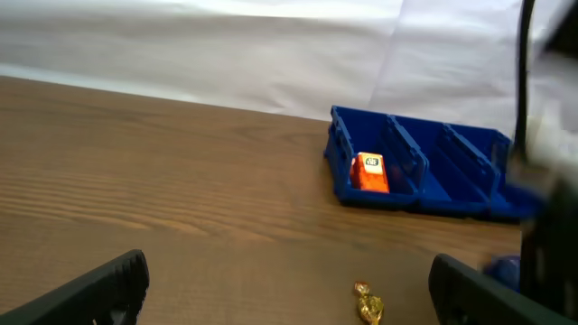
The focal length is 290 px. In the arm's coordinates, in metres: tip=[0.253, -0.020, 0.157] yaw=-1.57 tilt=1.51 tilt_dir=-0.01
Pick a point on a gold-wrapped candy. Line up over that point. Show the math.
Gold-wrapped candy: pixel (368, 303)
Where the gripper would land: below the picture
Error right in the picture ≈ 0.097 m
Error up in the picture ≈ 0.102 m
Picture right, in the arm's axes = (cos(yaw), sin(yaw)) = (cos(-1.57), sin(-1.57)) = (0.001, -1.000)
Picture up, in the arm's axes = (-sin(yaw), cos(yaw)) = (1.000, 0.001)
Move = error right * picture right + error up * picture up = 0.097 * (0.001, -1.000) + 0.102 * (1.000, 0.001) = (0.102, -0.097) m
Target = tip + move = (0.253, -0.020) + (0.102, -0.097) = (0.355, -0.117) m
Length of the move = sqrt(0.102^2 + (-0.097)^2) = 0.141 m
Lined up before the move (within 0.02 m)? 0.141 >= 0.02, so no
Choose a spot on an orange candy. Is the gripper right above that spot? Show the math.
Orange candy: pixel (371, 171)
Where the gripper would land: below the picture
Error right in the picture ≈ 0.121 m
Error up in the picture ≈ 0.274 m
Picture right, in the arm's axes = (cos(yaw), sin(yaw)) = (cos(-1.57), sin(-1.57)) = (0.001, -1.000)
Picture up, in the arm's axes = (-sin(yaw), cos(yaw)) = (1.000, 0.001)
Move = error right * picture right + error up * picture up = 0.121 * (0.001, -1.000) + 0.274 * (1.000, 0.001) = (0.274, -0.121) m
Target = tip + move = (0.253, -0.020) + (0.274, -0.121) = (0.527, -0.141) m
Length of the move = sqrt(0.274^2 + (-0.121)^2) = 0.300 m
Lined up (within 0.02 m)? 0.300 >= 0.02, so no
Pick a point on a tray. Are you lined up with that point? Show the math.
Tray: pixel (470, 148)
Where the gripper would land: below the picture
Error right in the picture ≈ 0.263 m
Error up in the picture ≈ 0.322 m
Picture right, in the arm's axes = (cos(yaw), sin(yaw)) = (cos(-1.57), sin(-1.57)) = (0.001, -1.000)
Picture up, in the arm's axes = (-sin(yaw), cos(yaw)) = (1.000, 0.001)
Move = error right * picture right + error up * picture up = 0.263 * (0.001, -1.000) + 0.322 * (1.000, 0.001) = (0.322, -0.263) m
Target = tip + move = (0.253, -0.020) + (0.322, -0.263) = (0.575, -0.283) m
Length of the move = sqrt(0.322^2 + (-0.263)^2) = 0.416 m
Lined up (within 0.02 m)? 0.416 >= 0.02, so no
